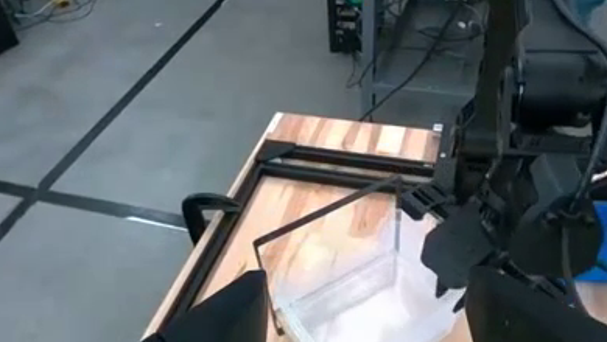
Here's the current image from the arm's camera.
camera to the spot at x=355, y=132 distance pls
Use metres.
1.001 m

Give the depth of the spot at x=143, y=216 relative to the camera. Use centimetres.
212.3 cm

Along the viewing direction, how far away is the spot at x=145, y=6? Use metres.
3.865 m

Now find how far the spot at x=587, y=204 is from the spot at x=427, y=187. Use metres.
0.195 m

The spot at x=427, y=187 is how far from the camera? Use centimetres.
52.0 cm

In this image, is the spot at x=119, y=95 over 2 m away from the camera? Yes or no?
Yes

